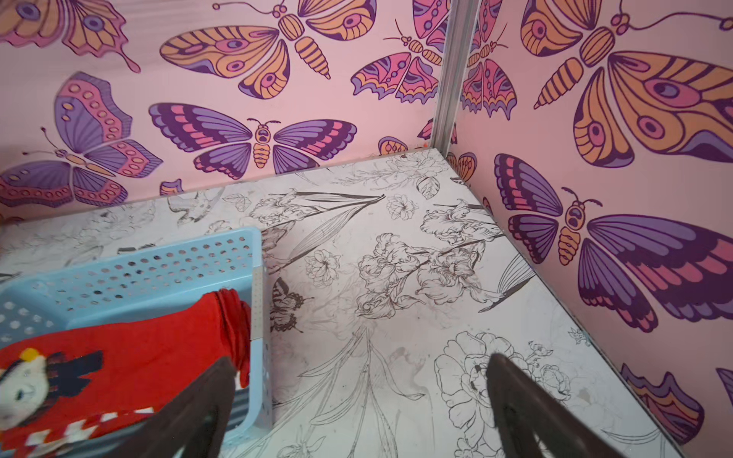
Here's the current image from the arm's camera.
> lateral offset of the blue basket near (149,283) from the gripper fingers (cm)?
Probably 28.6 centimeters to the left.
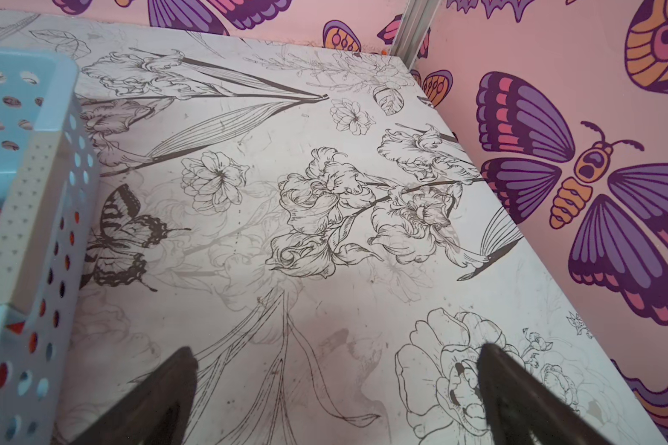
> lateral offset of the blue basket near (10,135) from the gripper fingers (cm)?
Probably 21.4 centimeters to the left.
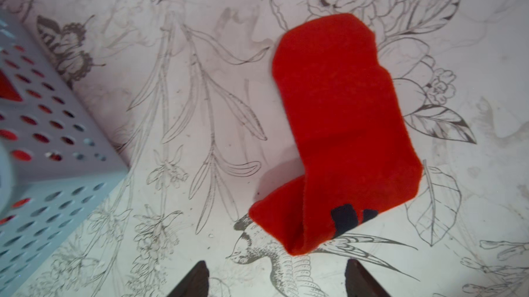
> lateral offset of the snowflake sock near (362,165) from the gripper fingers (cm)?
Probably 5.5 centimeters to the right.
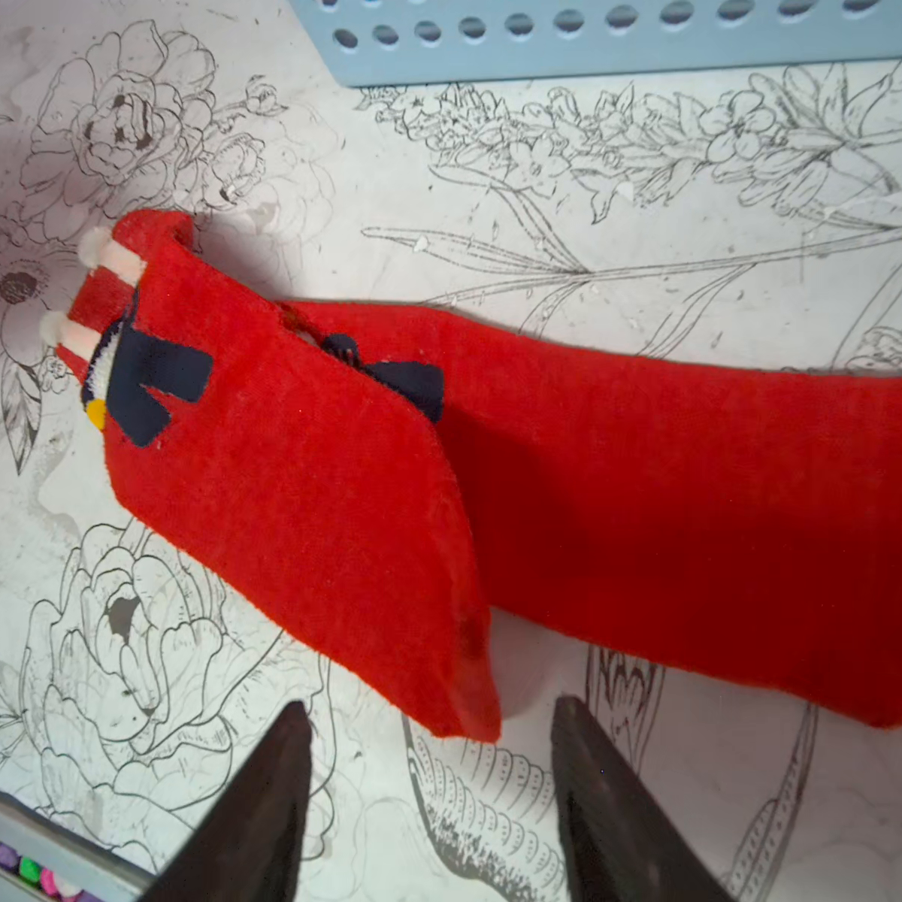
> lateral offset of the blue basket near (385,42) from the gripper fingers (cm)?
Probably 1.7 centimeters to the left.
